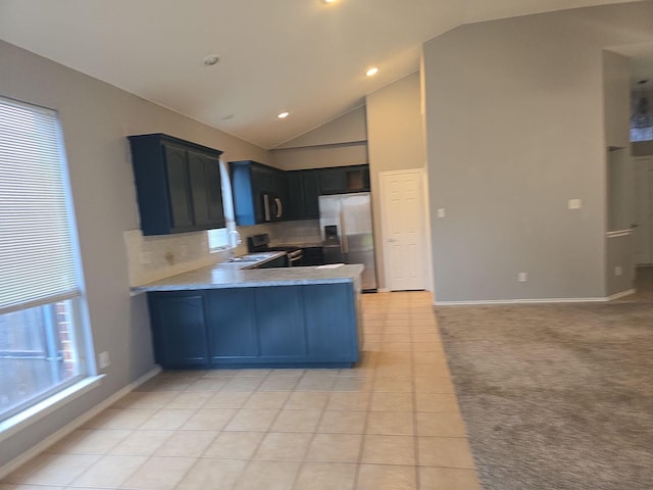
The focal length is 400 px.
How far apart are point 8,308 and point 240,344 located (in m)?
1.79

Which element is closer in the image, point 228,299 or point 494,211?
point 228,299

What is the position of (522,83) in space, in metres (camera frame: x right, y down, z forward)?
(2.51, -2.07, 5.13)

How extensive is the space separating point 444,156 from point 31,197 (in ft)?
15.0

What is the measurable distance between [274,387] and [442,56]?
15.0 feet

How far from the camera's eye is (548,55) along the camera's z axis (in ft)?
16.5

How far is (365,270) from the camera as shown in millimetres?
6734

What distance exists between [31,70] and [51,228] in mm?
1041

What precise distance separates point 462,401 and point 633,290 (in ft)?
14.1

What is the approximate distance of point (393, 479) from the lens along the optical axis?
81.4 inches

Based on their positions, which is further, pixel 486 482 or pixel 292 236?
pixel 292 236

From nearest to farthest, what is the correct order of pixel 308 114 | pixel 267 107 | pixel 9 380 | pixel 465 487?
pixel 465 487 → pixel 9 380 → pixel 267 107 → pixel 308 114

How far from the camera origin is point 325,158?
23.9 feet

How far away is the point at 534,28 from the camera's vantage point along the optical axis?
5047mm

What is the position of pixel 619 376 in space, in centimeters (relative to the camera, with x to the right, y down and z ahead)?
(224, 100, 306)

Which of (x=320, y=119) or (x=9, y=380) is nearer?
(x=9, y=380)

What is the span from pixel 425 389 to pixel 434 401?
0.66 ft

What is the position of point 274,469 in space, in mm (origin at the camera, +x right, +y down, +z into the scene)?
(-285, 1238, 2219)

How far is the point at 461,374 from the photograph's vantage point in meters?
3.30

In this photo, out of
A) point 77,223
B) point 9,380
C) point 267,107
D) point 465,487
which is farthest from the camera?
point 267,107

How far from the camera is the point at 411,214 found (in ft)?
21.9

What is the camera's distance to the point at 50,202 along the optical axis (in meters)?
2.81

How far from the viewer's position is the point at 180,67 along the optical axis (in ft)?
11.3
